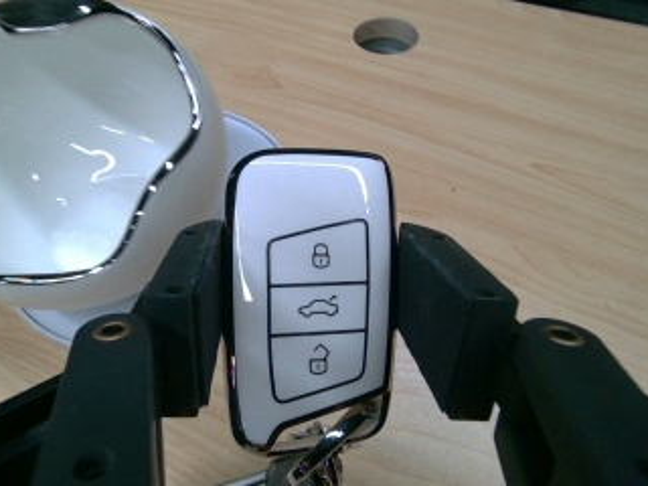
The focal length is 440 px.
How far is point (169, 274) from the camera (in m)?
0.080
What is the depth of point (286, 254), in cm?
9.8
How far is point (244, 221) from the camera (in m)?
0.098
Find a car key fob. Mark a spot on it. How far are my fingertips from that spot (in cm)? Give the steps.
Where the fingertips would meet: pixel (309, 268), depth ≈ 11.2 cm
Car key fob: pixel (308, 215), depth ≈ 9.8 cm
Forward = object depth - fingertip depth = 9.8 - 11.2 = -1.4 cm
Right of the fingertips ≈ -0.1 cm
Down from the fingertips ≈ -1.3 cm
Straight-line distance = √(forward² + right² + down²) = √((-1.4)² + (-0.1)² + (-1.3)²) = 1.9 cm
